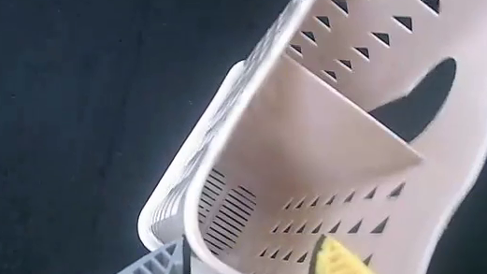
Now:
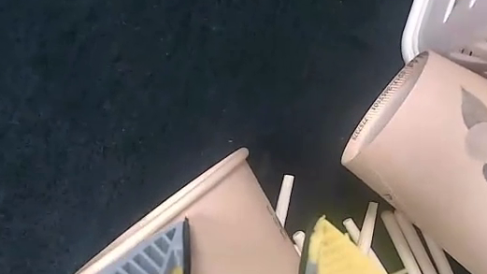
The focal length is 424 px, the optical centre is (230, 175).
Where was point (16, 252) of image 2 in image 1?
out of view
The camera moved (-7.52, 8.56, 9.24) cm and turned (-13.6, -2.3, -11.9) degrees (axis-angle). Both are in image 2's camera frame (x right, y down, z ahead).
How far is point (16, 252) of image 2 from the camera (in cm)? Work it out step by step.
In image 1: out of view, so can't triangulate
Estimated depth ≈ 18.0 cm
